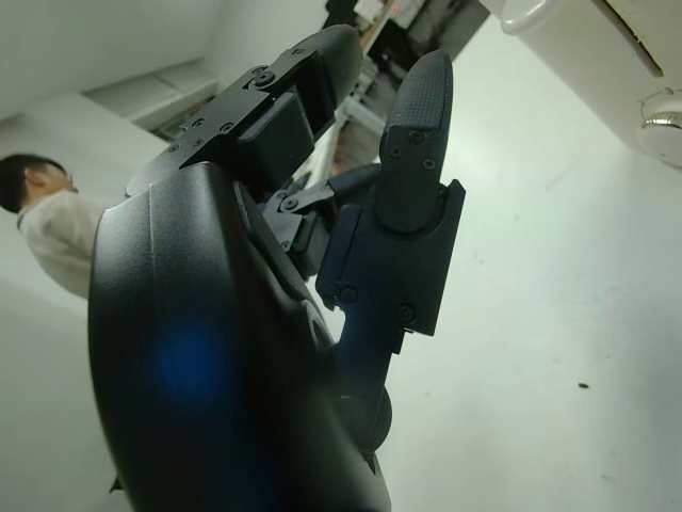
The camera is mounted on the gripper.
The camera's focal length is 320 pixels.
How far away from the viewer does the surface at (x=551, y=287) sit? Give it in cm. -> Estimated at 20.1 cm.
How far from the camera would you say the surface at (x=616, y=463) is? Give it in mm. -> About 134 mm from the camera.
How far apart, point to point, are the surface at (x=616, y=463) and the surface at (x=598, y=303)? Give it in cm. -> I'd say 7.8 cm.
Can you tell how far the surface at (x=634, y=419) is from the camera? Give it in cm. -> Looks like 13.6 cm.
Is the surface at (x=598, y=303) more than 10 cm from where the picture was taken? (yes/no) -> yes
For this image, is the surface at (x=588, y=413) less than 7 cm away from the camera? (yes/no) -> no
